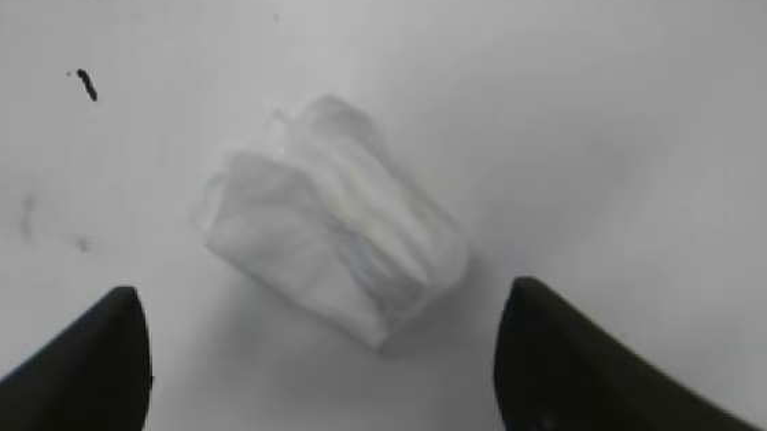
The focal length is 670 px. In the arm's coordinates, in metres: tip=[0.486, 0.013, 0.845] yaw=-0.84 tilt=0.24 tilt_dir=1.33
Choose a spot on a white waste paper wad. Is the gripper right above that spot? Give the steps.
White waste paper wad: pixel (310, 209)
Where the gripper would land: (349, 247)
Error right in the picture ≈ -0.010 m
Error up in the picture ≈ 0.010 m
Picture right, in the arm's axes = (cos(yaw), sin(yaw)) = (cos(-0.84), sin(-0.84)) = (0.667, -0.745)
Picture up, in the arm's axes = (-sin(yaw), cos(yaw)) = (0.745, 0.667)
Move = error right * picture right + error up * picture up = -0.010 * (0.667, -0.745) + 0.010 * (0.745, 0.667) = (0.001, 0.014) m
Goal = tip + move = (0.486, 0.013) + (0.001, 0.014) = (0.487, 0.027) m
Length of the move = sqrt(0.001^2 + 0.014^2) = 0.014 m
Lined up (within 0.02 m)? 0.014 < 0.02, so yes
